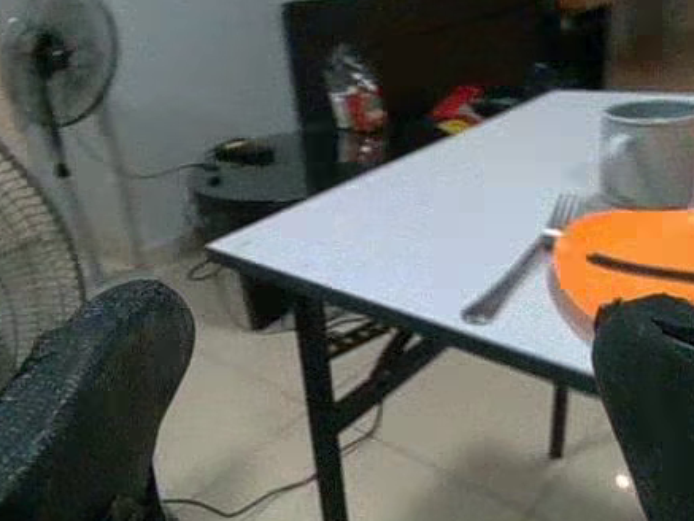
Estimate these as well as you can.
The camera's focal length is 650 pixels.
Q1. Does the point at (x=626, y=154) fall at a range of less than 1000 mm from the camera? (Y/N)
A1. Y

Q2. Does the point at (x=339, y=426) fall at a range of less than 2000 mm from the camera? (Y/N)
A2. Y

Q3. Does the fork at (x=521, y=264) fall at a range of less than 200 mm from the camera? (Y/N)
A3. N

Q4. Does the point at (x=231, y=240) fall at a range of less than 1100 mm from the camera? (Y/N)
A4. Y

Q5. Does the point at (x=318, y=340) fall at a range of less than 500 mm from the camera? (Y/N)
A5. N

